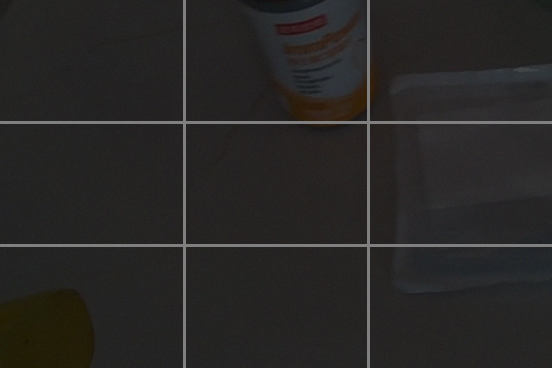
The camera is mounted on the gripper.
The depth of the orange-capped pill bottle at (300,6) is 205 millimetres.
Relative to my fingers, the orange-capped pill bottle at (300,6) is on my left.
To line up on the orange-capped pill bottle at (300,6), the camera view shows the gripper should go up.
